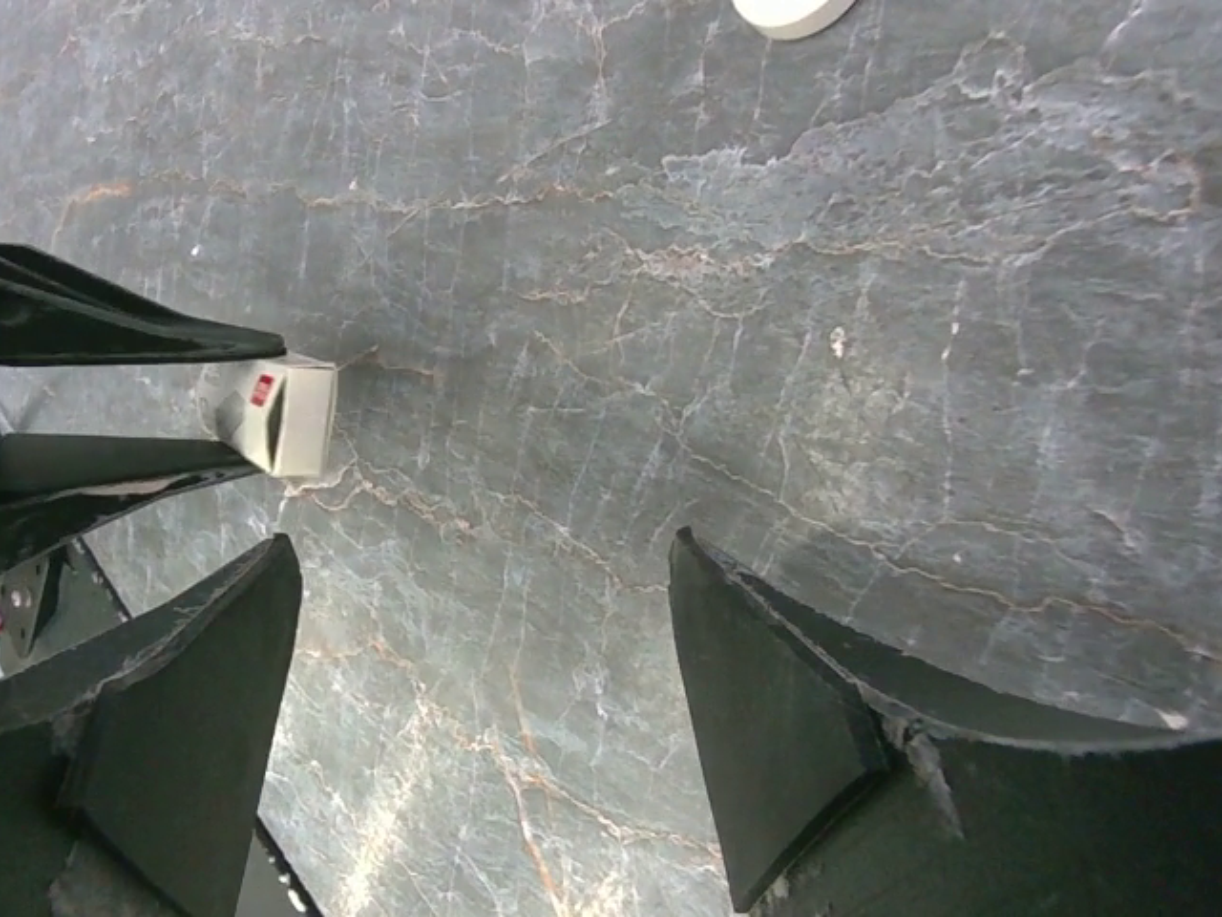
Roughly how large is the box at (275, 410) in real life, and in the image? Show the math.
Real span ≈ 3.1 cm
Edges: (273, 474), (278, 358)
Span in the image = √((278 - 273)² + (474 - 358)²) = 116 px
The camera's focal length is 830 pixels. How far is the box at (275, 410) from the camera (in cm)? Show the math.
Distance = focal length · real span / span in the image = 830 · 3.1 / 116 = 22.2 cm
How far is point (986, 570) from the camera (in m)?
0.140
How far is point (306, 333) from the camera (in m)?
0.281
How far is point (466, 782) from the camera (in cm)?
22.2
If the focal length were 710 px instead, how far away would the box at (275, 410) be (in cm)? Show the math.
Distance = focal length · real span / span in the image = 710 · 3.1 / 116 = 19.0 cm
